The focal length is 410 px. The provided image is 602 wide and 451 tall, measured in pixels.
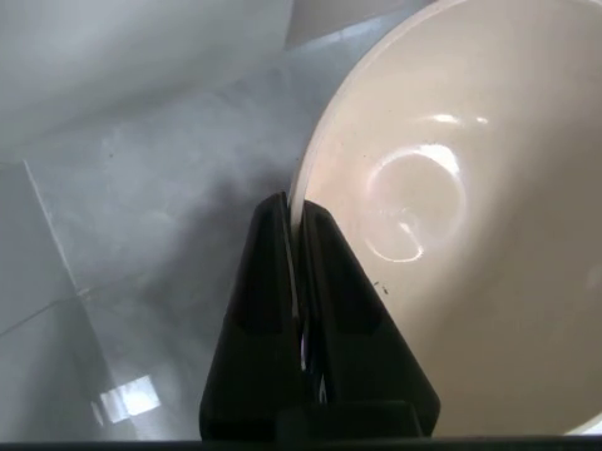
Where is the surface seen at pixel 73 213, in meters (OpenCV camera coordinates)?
(-0.373, -0.020, 0.636)

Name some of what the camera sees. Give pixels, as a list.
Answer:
- bowl [491,226]

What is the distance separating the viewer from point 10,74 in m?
0.29

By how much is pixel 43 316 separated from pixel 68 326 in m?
0.06

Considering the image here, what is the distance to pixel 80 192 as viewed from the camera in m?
0.63

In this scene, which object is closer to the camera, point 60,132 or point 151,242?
point 60,132

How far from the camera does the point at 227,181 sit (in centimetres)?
66.8

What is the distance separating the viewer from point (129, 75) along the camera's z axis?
1.291ft

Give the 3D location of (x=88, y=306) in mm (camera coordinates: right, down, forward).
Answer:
(-362, 138, 662)

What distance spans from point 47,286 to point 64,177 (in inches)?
6.93

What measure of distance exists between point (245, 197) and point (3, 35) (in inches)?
17.74

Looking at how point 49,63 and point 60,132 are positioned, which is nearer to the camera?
point 49,63

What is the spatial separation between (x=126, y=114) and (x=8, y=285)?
275 millimetres

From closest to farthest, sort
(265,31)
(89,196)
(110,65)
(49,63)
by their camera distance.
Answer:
(49,63) → (110,65) → (265,31) → (89,196)

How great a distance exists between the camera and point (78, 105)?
41.0 centimetres

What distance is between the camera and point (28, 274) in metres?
0.55

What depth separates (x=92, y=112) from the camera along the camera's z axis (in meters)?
0.45

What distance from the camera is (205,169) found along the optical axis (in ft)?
2.16
